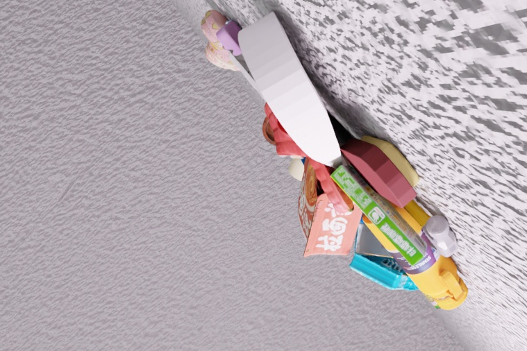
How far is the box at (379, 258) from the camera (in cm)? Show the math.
Edges: (360, 224), (417, 290)
True size across the view ≈ 16.1 cm
Size in the image = √((417 − 360)² + (290 − 224)²) = 87 px
Focal length ≈ 640 px
Depth = focal length × true size ÷ size in the image = 640 × 16.1 ÷ 87 = 118.4 cm
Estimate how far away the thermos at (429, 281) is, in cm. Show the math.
Edges: (396, 208), (467, 294)
True size across the view ≈ 18.6 cm
Size in the image = √((467 − 396)² + (294 − 208)²) = 112 px
Depth = focal length × true size ÷ size in the image = 640 × 18.6 ÷ 112 = 106.3 cm
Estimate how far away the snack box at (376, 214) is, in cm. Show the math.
Edges: (338, 166), (423, 259)
True size across the view ≈ 18.2 cm
Size in the image = √((423 − 338)² + (259 − 166)²) = 126 px
Depth = focal length × true size ÷ size in the image = 640 × 18.2 ÷ 126 = 92.4 cm
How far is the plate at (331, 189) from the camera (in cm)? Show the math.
Edges: (304, 157), (337, 215)
True size across the view ≈ 14.5 cm
Size in the image = √((337 − 304)² + (215 − 157)²) = 67 px
Depth = focal length × true size ÷ size in the image = 640 × 14.5 ÷ 67 = 138.5 cm
